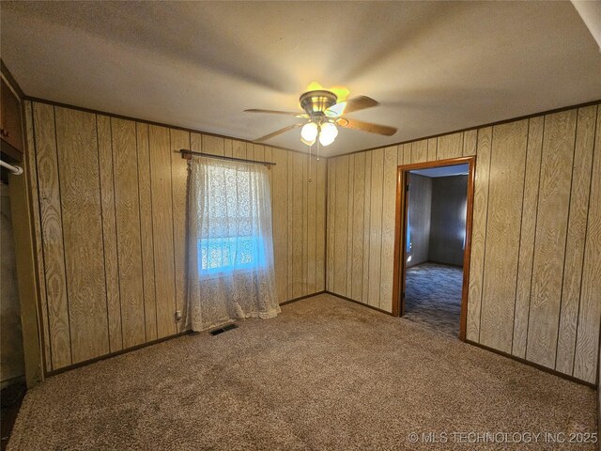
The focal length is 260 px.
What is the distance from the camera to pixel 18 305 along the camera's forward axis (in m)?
2.05

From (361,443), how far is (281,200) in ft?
9.04

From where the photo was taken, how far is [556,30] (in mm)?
1204

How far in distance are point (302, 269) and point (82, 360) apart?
268 cm

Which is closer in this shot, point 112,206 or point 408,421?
point 408,421

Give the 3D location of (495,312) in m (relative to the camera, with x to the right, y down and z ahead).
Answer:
(1.95, 0.87, 2.55)

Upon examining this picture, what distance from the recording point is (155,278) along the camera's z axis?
8.71ft

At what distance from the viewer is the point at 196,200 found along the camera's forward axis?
2.83 m

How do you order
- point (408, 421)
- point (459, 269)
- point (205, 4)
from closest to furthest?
point (205, 4)
point (408, 421)
point (459, 269)

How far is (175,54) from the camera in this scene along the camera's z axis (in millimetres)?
1441

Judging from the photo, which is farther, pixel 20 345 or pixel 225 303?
pixel 225 303

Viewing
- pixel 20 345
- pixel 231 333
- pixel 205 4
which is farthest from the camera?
pixel 231 333

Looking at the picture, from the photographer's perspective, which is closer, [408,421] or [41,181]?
[408,421]

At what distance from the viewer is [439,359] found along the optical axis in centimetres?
242

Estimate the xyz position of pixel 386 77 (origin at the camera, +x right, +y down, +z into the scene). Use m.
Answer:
(0.56, -0.96, 1.66)

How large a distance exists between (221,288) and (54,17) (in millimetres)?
2587

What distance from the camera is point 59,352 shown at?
2.19 meters

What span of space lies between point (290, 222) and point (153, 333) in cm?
213

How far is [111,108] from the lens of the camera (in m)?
2.21

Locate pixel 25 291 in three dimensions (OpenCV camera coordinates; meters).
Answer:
(-2.10, 0.51, 1.95)

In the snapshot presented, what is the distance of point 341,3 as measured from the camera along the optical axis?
1081 millimetres

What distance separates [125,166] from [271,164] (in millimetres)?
1659

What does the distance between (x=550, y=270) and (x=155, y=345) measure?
12.5ft
